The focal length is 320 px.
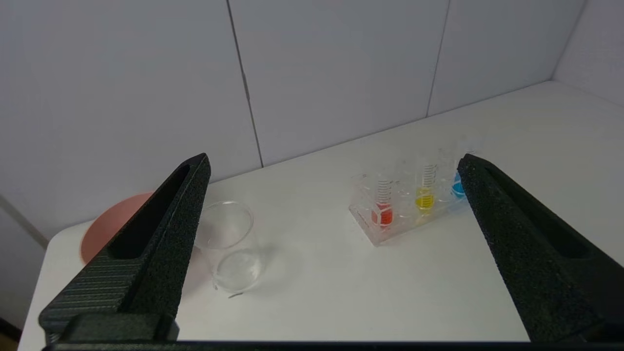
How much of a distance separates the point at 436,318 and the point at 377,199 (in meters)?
0.168

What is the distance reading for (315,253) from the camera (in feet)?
1.581

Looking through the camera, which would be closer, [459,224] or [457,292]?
[457,292]

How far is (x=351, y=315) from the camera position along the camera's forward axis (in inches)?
16.00

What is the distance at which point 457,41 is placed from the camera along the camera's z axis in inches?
25.03

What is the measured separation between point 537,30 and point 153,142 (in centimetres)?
84.6

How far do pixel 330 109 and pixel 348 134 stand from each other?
0.083 metres

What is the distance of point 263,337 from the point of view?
39.5cm

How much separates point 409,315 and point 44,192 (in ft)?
1.898

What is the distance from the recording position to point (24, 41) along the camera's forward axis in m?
0.378

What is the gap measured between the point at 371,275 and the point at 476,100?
22.06 inches

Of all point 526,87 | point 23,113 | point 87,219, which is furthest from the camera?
point 526,87

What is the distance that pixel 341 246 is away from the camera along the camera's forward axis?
48.8cm

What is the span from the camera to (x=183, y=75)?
0.474 meters

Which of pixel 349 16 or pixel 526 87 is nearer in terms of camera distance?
pixel 349 16

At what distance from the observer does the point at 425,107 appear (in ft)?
2.364

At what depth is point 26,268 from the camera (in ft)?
1.857

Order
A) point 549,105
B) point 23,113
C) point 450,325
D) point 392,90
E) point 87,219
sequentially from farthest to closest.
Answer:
point 549,105
point 392,90
point 87,219
point 23,113
point 450,325

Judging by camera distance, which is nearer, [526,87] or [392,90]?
[392,90]

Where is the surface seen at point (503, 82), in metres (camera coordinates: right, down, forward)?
(0.480, -0.224, 0.767)

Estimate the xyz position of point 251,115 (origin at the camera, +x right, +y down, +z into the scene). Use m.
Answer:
(-0.102, -0.102, 0.561)

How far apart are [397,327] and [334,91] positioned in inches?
16.11

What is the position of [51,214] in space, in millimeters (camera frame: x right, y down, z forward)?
(-431, 69, 521)
